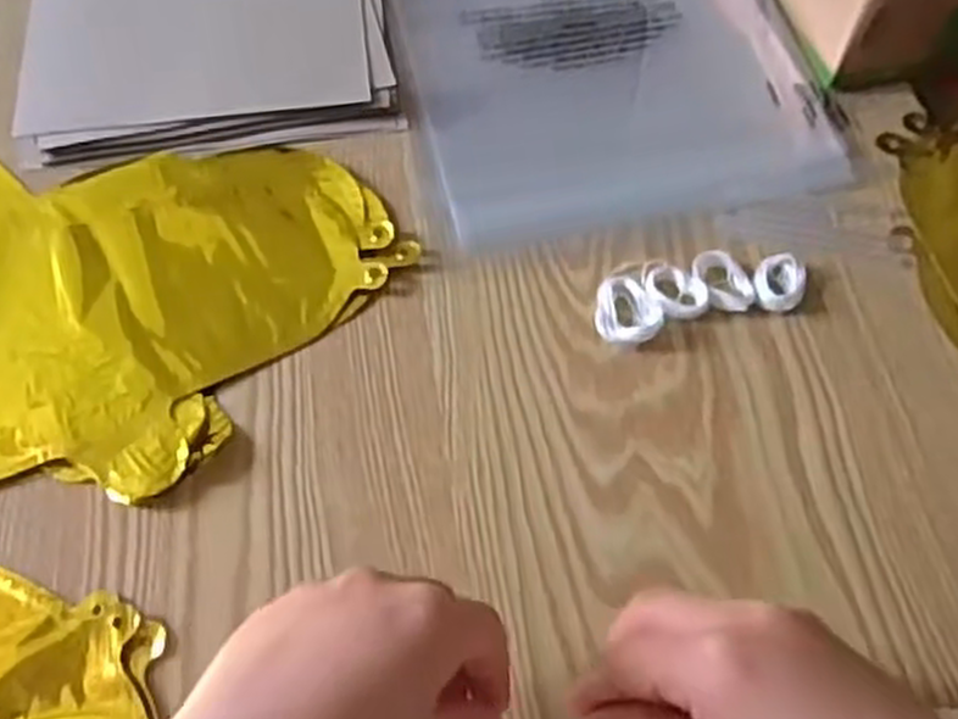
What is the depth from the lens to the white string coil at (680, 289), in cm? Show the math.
Edge pixels: (647, 292), (708, 292)
Actual size parallel to the image plane ≈ 2.8 cm
Apparent size = 708 - 647 = 61 px
Focal length ≈ 980 px
Depth = focal length × actual size / apparent size = 980 × 2.8 / 61 = 45.0 cm
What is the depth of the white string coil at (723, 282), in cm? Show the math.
Edge pixels: (693, 274), (750, 274)
Actual size parallel to the image plane ≈ 2.7 cm
Apparent size = 750 - 693 = 57 px
Depth = focal length × actual size / apparent size = 980 × 2.7 / 57 = 46.4 cm
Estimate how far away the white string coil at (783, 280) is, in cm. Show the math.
Edge pixels: (780, 253), (780, 314)
Actual size parallel to the image plane ≈ 2.8 cm
Apparent size = 314 - 253 = 61 px
Depth = focal length × actual size / apparent size = 980 × 2.8 / 61 = 45.0 cm
